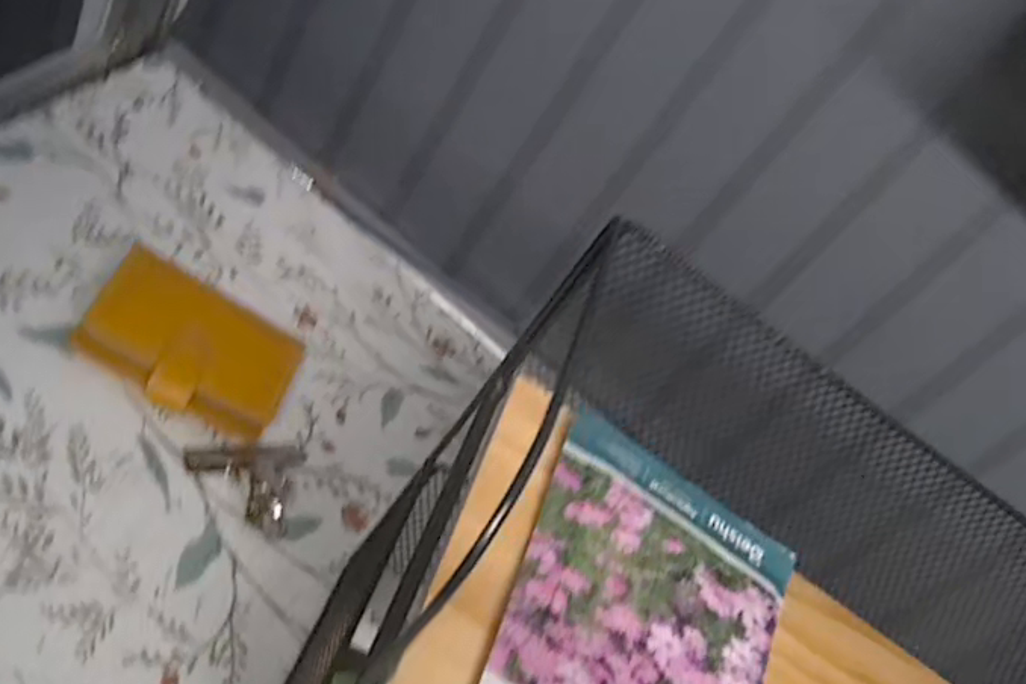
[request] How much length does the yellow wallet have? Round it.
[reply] About 0.11 m, I think.
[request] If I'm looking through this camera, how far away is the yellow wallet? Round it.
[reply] Its depth is about 0.53 m.
